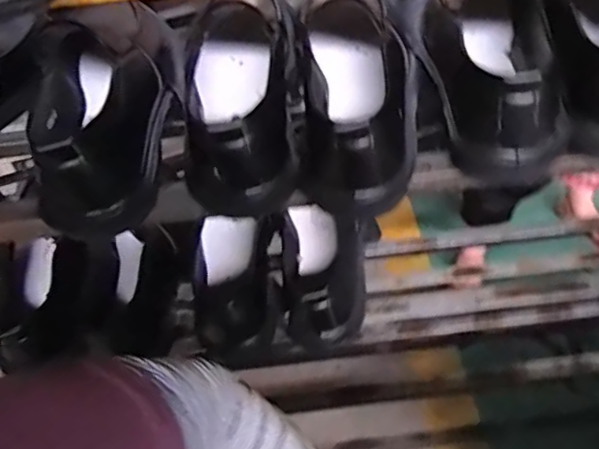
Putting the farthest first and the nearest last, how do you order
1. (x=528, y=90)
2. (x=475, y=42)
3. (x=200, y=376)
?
(x=475, y=42) → (x=528, y=90) → (x=200, y=376)

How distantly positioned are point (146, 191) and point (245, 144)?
0.356ft

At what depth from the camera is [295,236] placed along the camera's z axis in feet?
2.46

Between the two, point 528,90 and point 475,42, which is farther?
point 475,42

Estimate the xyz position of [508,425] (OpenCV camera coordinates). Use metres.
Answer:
(0.459, 0.439, 1.304)

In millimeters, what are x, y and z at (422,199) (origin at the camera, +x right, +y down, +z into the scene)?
(282, -58, 1345)

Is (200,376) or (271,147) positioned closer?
(200,376)

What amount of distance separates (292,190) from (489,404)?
3.347 feet

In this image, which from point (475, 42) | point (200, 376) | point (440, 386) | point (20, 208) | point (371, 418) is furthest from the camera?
point (371, 418)

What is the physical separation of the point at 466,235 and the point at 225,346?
33.3 cm

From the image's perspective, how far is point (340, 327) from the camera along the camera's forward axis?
67.7cm

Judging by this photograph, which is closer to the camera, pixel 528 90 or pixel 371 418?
pixel 528 90

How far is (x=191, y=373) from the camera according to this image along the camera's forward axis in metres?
0.35

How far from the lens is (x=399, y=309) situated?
0.72 m

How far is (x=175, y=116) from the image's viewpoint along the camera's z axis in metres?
0.59

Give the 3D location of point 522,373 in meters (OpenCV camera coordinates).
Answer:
(0.341, 0.228, 0.905)

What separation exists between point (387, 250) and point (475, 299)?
0.13 metres

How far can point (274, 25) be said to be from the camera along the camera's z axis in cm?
54.1

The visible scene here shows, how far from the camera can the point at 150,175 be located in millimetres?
501

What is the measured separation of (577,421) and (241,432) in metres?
1.13

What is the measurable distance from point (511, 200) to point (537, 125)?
904 mm

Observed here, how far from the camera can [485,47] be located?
581 millimetres

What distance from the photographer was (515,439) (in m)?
1.29
